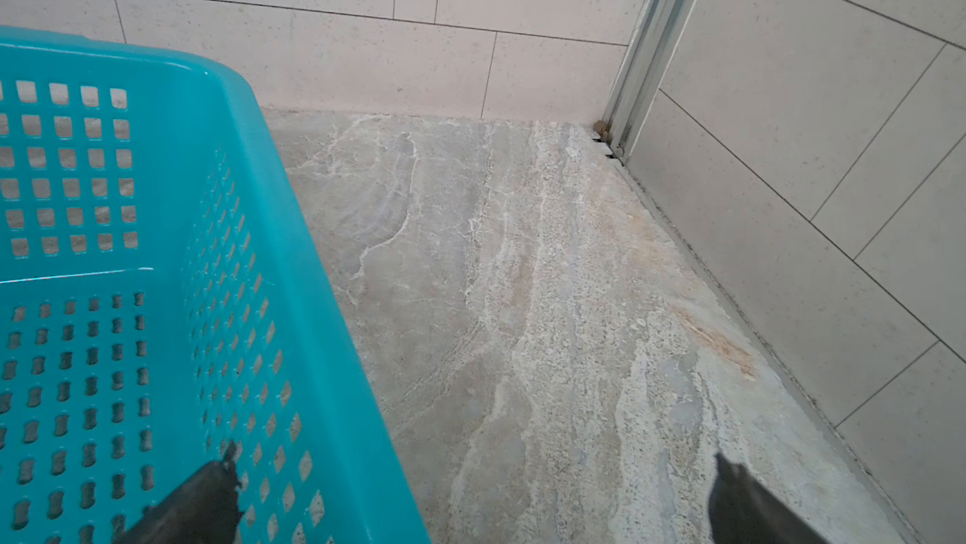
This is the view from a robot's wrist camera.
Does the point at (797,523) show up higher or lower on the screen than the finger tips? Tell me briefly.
In the image, the point at (797,523) appears lower than the finger tips.
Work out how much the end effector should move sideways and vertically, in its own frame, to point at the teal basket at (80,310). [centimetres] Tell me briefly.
Move 19.0cm left and 5.3cm down.
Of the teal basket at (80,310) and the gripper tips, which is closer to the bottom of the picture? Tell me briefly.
The gripper tips are nearer the bottom of the picture than the teal basket at (80,310).
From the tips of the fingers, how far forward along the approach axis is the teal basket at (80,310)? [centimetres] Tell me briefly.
11.5cm more.
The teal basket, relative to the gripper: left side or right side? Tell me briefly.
Left, as far as I can tell.
